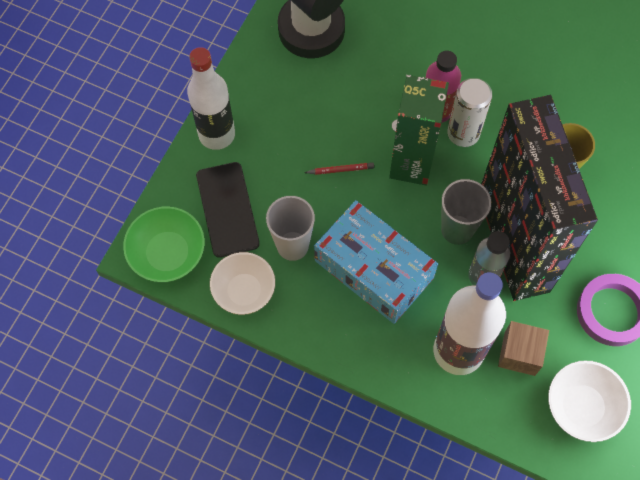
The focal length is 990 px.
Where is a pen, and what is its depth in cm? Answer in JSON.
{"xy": [341, 168], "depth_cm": 157.6}
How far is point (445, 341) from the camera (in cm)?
136.5
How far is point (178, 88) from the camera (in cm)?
238.8
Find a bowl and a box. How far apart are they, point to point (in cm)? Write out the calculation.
Bowl: at (163, 244), depth: about 153.7 cm
Box: at (375, 261), depth: about 145.7 cm
Offset in the image plane: about 32.6 cm
Depth offset = 153.7 - 145.7 = 8.0 cm
Total distance = sqrt(offset in the image plane^2 + depth offset^2) = sqrt(32.6^2 + 8.0^2) = 33.6 cm
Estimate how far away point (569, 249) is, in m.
1.327
